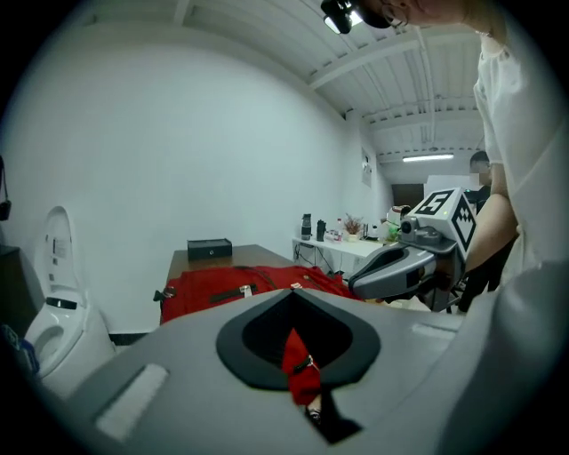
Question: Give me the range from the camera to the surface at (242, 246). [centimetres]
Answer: 92.3cm.

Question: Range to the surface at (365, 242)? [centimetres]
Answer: 121.0cm.

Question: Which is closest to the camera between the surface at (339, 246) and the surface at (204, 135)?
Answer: The surface at (204, 135).

